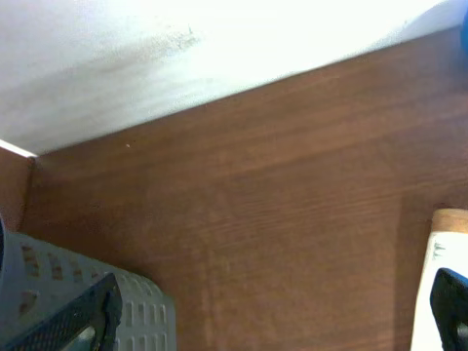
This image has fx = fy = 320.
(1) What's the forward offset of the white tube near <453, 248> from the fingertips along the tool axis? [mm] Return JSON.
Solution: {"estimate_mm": 195}
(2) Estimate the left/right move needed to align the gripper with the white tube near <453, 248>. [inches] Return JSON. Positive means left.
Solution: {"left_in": -7.3}
